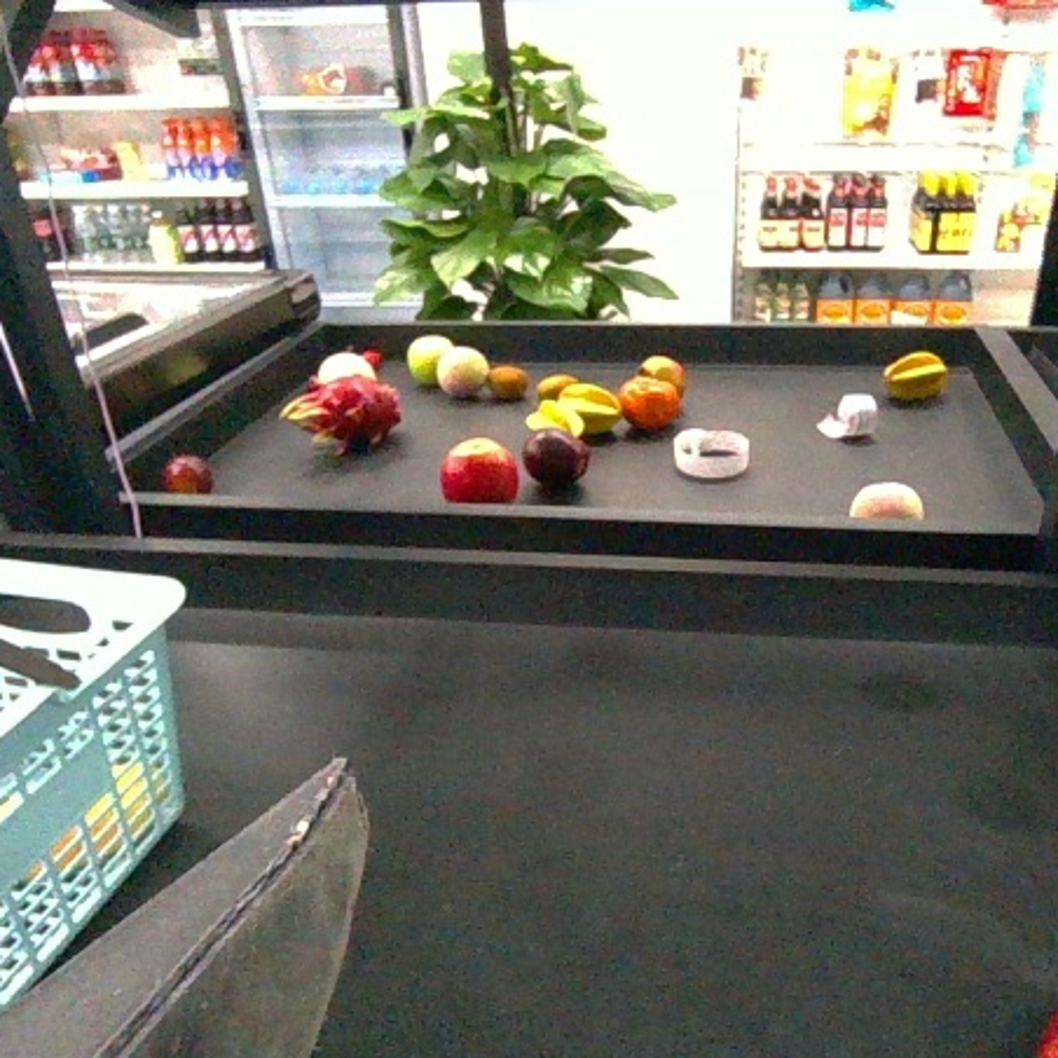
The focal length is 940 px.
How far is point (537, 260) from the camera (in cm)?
231.1
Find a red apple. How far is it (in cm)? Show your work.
Position in the image: (476, 473)
Endpoints: (441, 470), (516, 470)
Apparent size = 516 - 441 = 75 px
Real size: about 8.5 cm
Distance from the camera = focal length * real size / apparent size = 940 * 8.5 / 75 = 106.5 cm
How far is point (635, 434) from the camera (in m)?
1.324
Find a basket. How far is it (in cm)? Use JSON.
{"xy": [33, 789], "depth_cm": 52.1}
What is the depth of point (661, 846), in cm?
67.1
